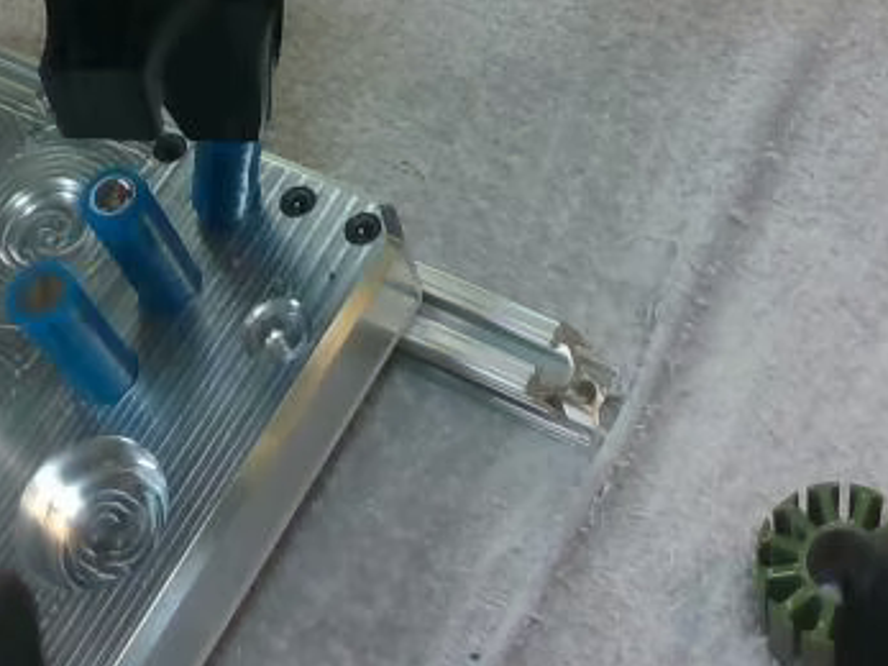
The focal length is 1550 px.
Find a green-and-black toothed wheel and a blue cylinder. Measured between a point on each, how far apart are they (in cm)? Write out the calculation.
Green-and-black toothed wheel: at (794, 605), depth ≈ 37.0 cm
Blue cylinder: at (49, 306), depth ≈ 38.0 cm
Difference across the image ≈ 19.1 cm
Depth difference = 38.0 − 37.0 = 1.0 cm
Distance = √(difference across the image² + depth difference²) = √(19.1² + 1.0²) = 19.1 cm
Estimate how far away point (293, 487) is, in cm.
42.3
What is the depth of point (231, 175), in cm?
42.5
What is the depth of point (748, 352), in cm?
44.7
